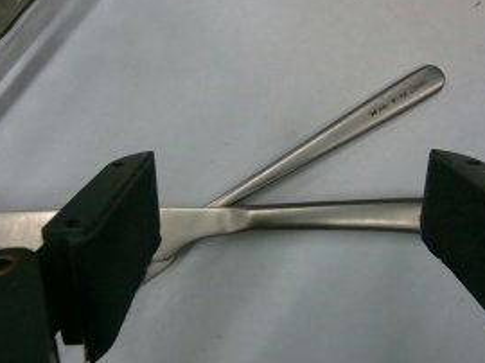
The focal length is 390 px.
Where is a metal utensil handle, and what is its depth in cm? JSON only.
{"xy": [421, 85], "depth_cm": 16.8}
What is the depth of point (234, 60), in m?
0.172
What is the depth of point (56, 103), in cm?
16.9
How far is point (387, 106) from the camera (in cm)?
16.7
